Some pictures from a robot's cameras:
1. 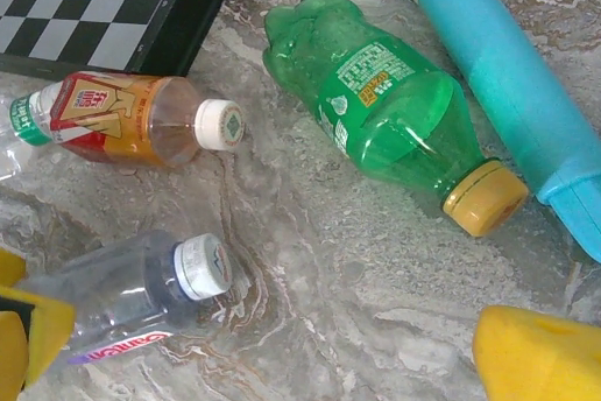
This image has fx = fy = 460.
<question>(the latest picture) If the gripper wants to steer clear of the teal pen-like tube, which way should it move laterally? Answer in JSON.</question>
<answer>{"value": "left"}</answer>
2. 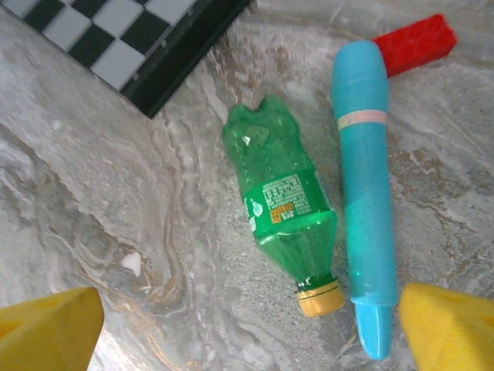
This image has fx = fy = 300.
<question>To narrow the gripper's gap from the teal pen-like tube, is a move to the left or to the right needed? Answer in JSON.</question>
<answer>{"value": "right"}</answer>
